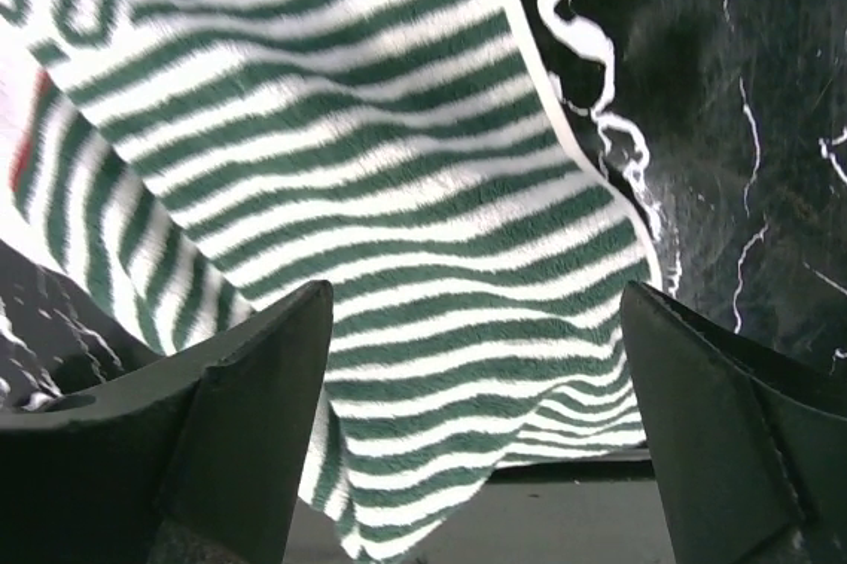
What is the separation between the fingertips and the striped towel at pixel (283, 45)? Answer in cm. Leave out the unit. Answer: 12.5
